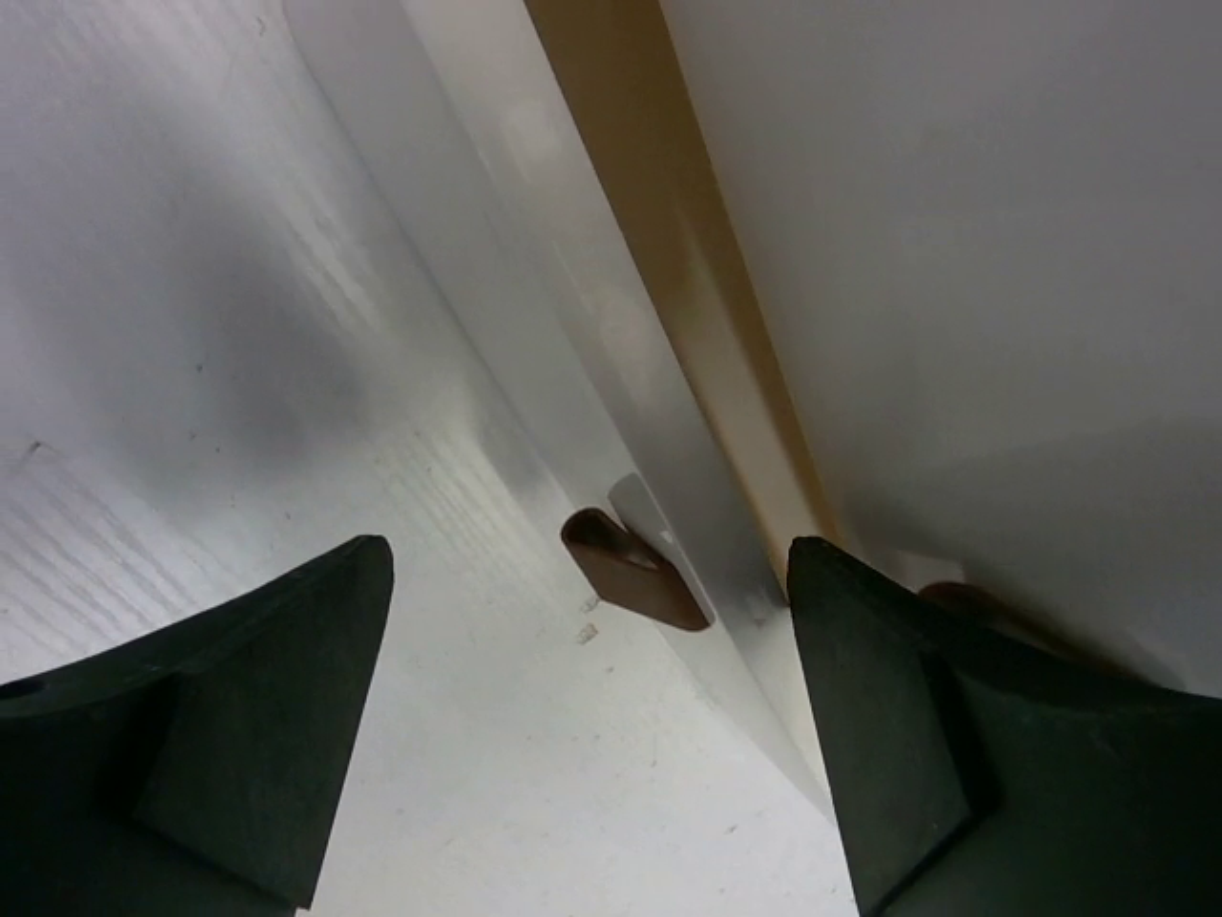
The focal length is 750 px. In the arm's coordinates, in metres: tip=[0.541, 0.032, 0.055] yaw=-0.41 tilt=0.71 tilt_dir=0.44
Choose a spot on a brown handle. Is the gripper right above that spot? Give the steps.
Brown handle: pixel (629, 570)
Where the gripper would land: (503, 477)
Offset right in the image ≈ 0.008 m
Offset up in the image ≈ -0.006 m
Image right, in the arm's axes = (cos(yaw), sin(yaw)) = (cos(-0.41), sin(-0.41)) = (0.917, -0.399)
Image up, in the arm's axes = (-sin(yaw), cos(yaw)) = (0.399, 0.917)
Move = offset right × image right + offset up × image up = 0.008 × (0.917, -0.399) + (-0.006) × (0.399, 0.917) = (0.005, -0.009) m
New position = tip + move = (0.541, 0.032) + (0.005, -0.009) = (0.546, 0.023) m
Distance to move = √(0.005² + (-0.009)²) = 0.010 m
Lined up (within 0.02 m)? 0.010 < 0.02, so yes
